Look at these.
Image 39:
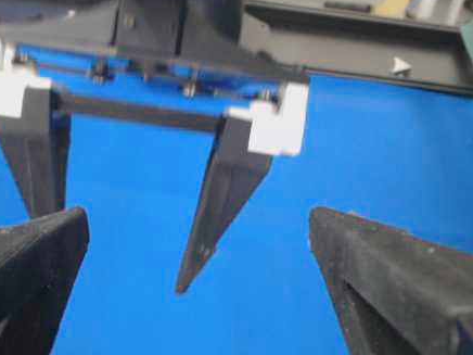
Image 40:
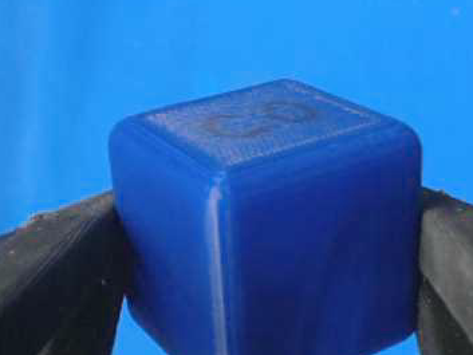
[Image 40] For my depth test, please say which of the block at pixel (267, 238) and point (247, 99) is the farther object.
Point (247, 99).
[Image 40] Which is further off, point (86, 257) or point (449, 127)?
Point (449, 127).
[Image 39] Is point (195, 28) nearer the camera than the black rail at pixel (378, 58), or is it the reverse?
Point (195, 28).
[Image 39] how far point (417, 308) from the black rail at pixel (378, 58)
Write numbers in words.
Eighty-one centimetres.
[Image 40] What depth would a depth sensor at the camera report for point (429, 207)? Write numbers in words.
Fourteen centimetres.
